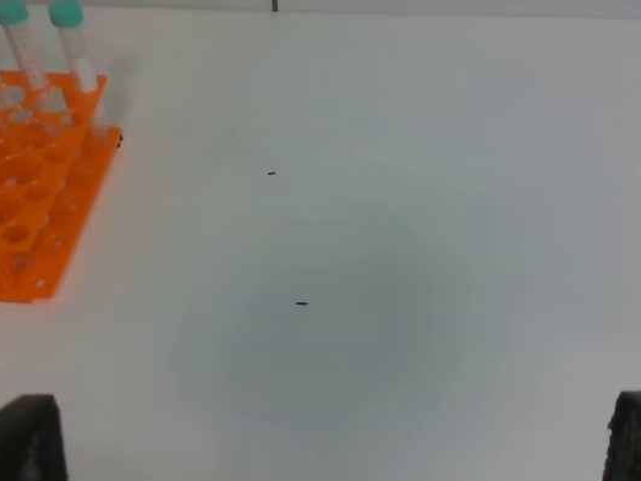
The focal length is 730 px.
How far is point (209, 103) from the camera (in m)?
0.597
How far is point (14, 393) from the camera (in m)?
0.429
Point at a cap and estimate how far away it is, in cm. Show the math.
Pixel: (66, 15)
Opposite edges: (49, 12), (82, 12)
Apparent size = 82 − 49 = 33 px
Real size ≈ 2.0 cm
Distance from the camera = focal length × real size / apparent size = 730 × 2.0 / 33 = 44.2 cm
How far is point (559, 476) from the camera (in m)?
0.383
